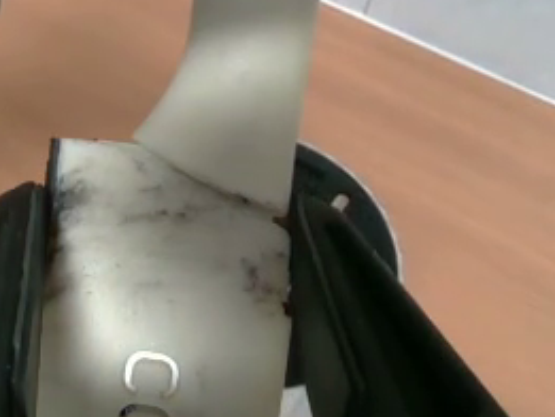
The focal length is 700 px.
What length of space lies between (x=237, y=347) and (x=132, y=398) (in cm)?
2.0

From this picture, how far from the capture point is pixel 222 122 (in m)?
0.127

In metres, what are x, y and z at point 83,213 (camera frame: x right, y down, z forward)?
(-0.035, 0.001, 0.122)

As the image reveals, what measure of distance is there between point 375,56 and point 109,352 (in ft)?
2.234

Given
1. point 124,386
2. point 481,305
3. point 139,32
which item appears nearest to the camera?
point 124,386

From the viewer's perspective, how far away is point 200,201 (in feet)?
0.415

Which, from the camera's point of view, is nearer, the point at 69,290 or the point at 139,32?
the point at 69,290

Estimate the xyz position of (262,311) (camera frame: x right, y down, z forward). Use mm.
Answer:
(-3, 18, 125)

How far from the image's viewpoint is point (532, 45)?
0.706 metres

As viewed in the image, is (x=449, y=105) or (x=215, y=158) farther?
(x=449, y=105)

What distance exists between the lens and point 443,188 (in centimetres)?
67.9

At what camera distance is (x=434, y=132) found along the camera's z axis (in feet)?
2.366

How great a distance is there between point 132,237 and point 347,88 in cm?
63.5

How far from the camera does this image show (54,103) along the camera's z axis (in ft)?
2.157

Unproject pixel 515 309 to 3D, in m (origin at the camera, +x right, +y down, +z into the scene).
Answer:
(0.179, 0.080, 0.598)

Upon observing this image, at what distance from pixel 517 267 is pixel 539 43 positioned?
21.2 cm

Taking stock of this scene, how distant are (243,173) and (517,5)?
62.7 centimetres

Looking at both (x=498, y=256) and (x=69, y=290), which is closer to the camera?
(x=69, y=290)

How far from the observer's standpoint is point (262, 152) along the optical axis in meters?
0.129

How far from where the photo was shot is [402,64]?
75.5 cm

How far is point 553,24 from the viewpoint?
0.685 meters

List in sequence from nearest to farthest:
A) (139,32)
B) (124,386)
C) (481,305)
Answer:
(124,386), (481,305), (139,32)

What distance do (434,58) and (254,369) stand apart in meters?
0.684
